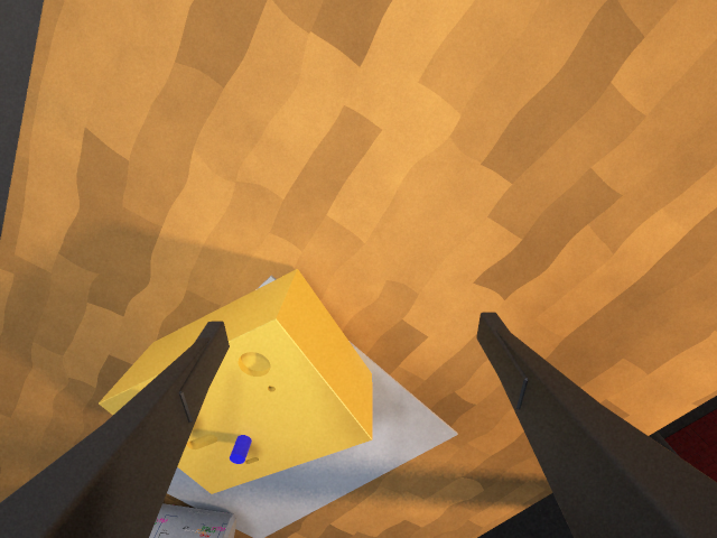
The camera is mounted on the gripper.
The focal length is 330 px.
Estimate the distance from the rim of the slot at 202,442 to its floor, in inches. 0.2 inches.
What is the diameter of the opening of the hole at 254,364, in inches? 0.8 inches.
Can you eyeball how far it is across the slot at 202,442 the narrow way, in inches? 0.4 inches.
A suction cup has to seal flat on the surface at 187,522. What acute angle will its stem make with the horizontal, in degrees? 17 degrees.
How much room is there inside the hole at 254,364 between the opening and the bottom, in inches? 0.2 inches.
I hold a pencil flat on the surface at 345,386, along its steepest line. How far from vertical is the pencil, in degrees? 0 degrees.
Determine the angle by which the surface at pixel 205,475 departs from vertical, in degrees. 90 degrees.
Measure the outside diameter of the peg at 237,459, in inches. 0.4 inches.
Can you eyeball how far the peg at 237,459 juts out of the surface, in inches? 0.6 inches.
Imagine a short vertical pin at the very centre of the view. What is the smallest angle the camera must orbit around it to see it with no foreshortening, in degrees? 63 degrees.
